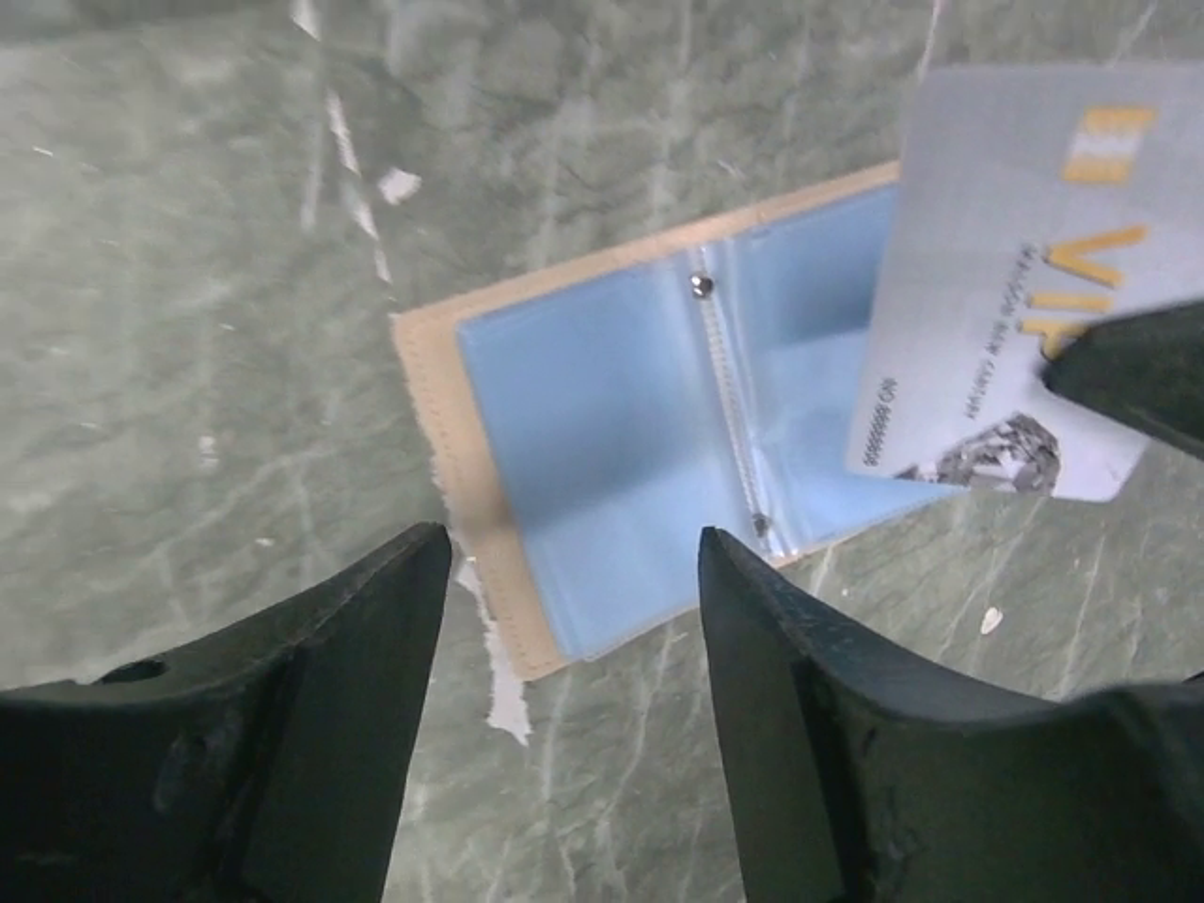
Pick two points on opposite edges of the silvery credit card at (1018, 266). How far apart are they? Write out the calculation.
True span ≈ 4.7 cm
Opposite edges: (889, 244), (1189, 297)
Span in the image = √((1189 - 889)² + (297 - 244)²) = 305 px
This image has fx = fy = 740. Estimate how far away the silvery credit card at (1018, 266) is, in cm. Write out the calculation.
Depth = focal length · true span / span in the image = 740 · 4.7 / 305 = 11.4 cm
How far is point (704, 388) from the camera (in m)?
0.20
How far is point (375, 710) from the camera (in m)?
0.10
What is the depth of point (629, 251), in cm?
19.0
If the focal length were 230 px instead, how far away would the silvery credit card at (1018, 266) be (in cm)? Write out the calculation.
Depth = focal length · true span / span in the image = 230 · 4.7 / 305 = 3.5 cm
